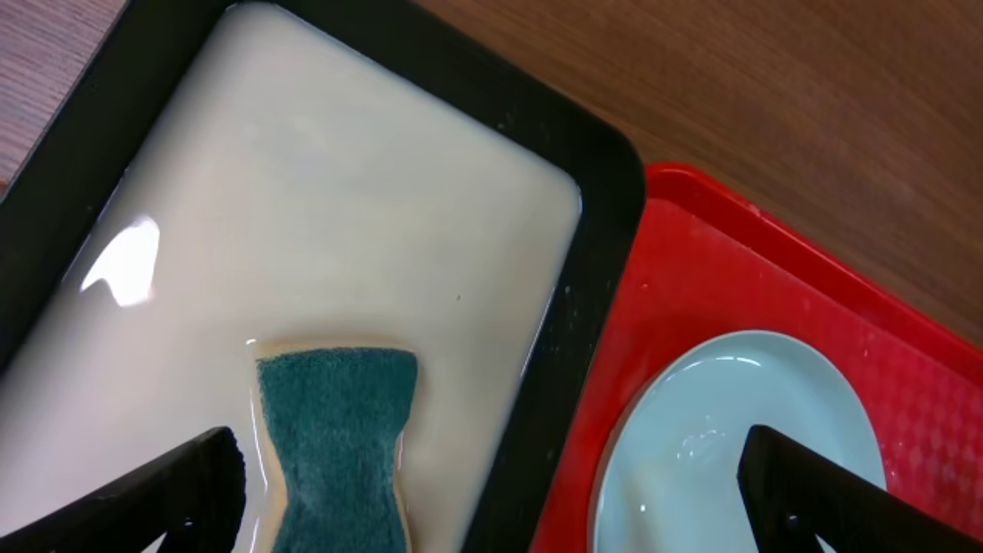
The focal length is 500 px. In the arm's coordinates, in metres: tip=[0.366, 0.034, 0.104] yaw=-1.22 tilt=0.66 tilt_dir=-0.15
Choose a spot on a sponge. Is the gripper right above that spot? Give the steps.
Sponge: pixel (335, 390)
Going straight down, the gripper lands at: (405, 398)
Error right in the picture ≈ -0.023 m
Error up in the picture ≈ 0.003 m
Picture right, in the arm's axes = (cos(yaw), sin(yaw)) = (cos(-1.22), sin(-1.22)) = (0.344, -0.939)
Picture up, in the arm's axes = (-sin(yaw), cos(yaw)) = (0.939, 0.344)
Move = error right · picture right + error up · picture up = -0.023 · (0.344, -0.939) + 0.003 · (0.939, 0.344) = (-0.005, 0.023) m
Goal = tip + move = (0.366, 0.034) + (-0.005, 0.023) = (0.361, 0.057) m
Length of the move = √((-0.005)² + 0.023²) = 0.024 m
Lined up (within 0.02 m)? 0.024 ≥ 0.02, so no
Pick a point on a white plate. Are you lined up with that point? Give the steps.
White plate: pixel (753, 378)
Going straight down, the gripper lands at: (405, 398)
Error right in the picture ≈ 0.194 m
Error up in the picture ≈ -0.001 m
Picture right, in the arm's axes = (cos(yaw), sin(yaw)) = (cos(-1.22), sin(-1.22)) = (0.344, -0.939)
Picture up, in the arm's axes = (-sin(yaw), cos(yaw)) = (0.939, 0.344)
Move = error right · picture right + error up · picture up = 0.194 · (0.344, -0.939) + (-0.001) · (0.939, 0.344) = (0.066, -0.183) m
Goal = tip + move = (0.366, 0.034) + (0.066, -0.183) = (0.432, -0.149) m
Length of the move = √(0.066² + (-0.183)²) = 0.195 m
Lined up (within 0.02 m)? 0.195 ≥ 0.02, so no
